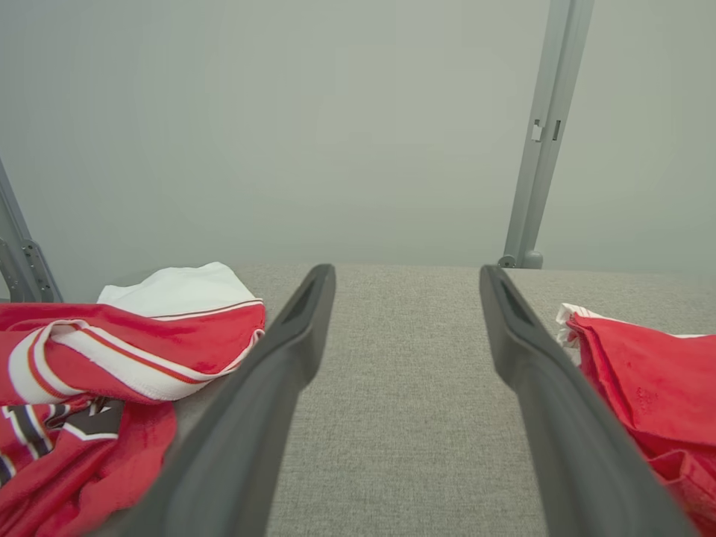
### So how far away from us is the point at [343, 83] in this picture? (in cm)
The depth is 59.0cm.

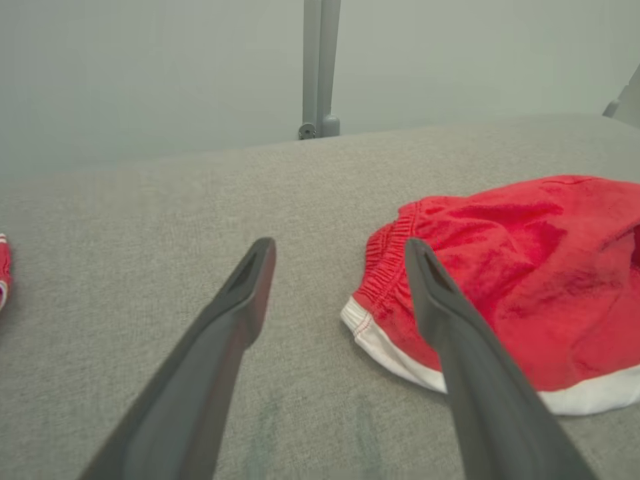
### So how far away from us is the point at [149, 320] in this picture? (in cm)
The depth is 20.4cm.

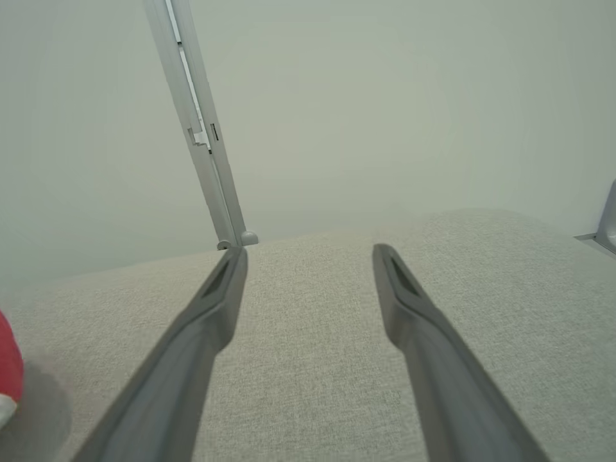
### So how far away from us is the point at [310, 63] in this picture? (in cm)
The depth is 61.6cm.

